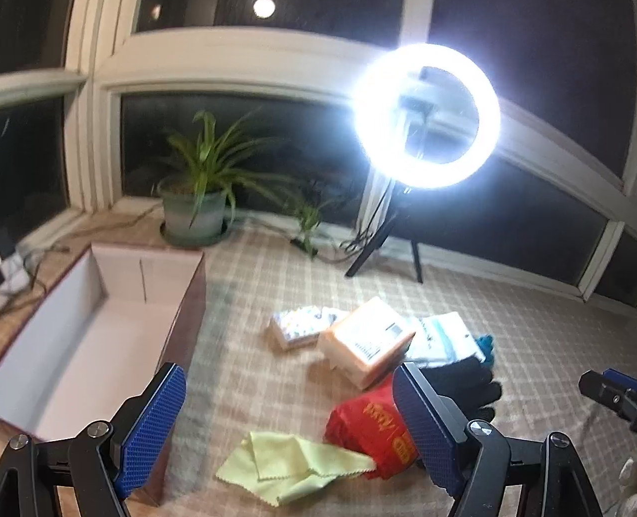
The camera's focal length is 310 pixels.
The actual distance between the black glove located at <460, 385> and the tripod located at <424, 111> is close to 496 mm.
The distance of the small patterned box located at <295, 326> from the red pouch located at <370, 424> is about 181 mm.
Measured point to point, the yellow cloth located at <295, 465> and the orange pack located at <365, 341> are 174 mm apart.
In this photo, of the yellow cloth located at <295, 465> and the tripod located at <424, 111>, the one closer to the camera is the yellow cloth.
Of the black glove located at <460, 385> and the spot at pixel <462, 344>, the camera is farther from the spot at pixel <462, 344>.
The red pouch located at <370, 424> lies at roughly 282 mm from the camera.
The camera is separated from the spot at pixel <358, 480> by 262 mm.
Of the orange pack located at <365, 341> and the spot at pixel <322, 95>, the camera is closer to the orange pack located at <365, 341>.
